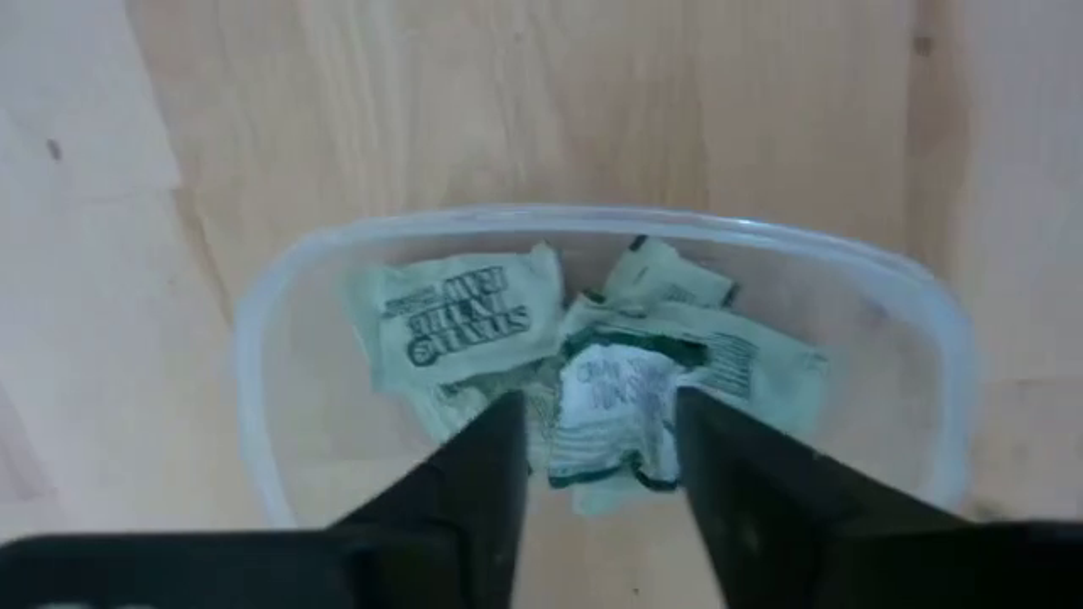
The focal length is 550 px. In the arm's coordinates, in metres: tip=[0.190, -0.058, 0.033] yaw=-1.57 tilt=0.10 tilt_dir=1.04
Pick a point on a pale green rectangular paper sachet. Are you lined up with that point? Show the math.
Pale green rectangular paper sachet: pixel (457, 315)
Where the gripper would land: (596, 405)
Gap right in the image ≈ -0.032 m
Gap up in the image ≈ 0.011 m
Image right, in the arm's axes = (cos(yaw), sin(yaw)) = (cos(-1.57), sin(-1.57)) = (0.001, -1.000)
Image up, in the arm's axes = (-sin(yaw), cos(yaw)) = (1.000, 0.001)
Move = gap right · image right + gap up · image up = -0.032 · (0.001, -1.000) + 0.011 · (1.000, 0.001) = (0.011, 0.032) m
Goal = tip + move = (0.190, -0.058) + (0.011, 0.032) = (0.201, -0.026) m
Distance to move = √(0.011² + 0.032²) = 0.034 m
Lined up (within 0.02 m)? 0.034 ≥ 0.02, so no
